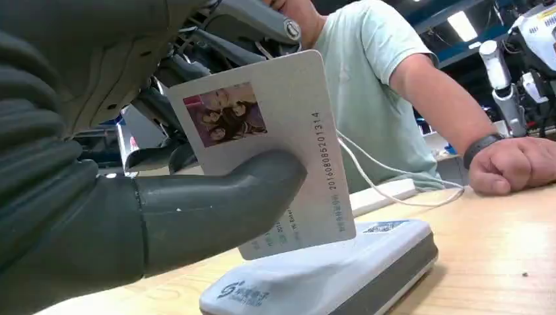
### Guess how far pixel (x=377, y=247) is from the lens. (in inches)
5.8

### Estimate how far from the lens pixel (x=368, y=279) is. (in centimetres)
12.7

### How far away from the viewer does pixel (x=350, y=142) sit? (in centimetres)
69.7

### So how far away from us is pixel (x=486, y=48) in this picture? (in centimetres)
146.9

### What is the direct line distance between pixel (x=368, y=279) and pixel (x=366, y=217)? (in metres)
0.293

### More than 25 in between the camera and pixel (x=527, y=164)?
no

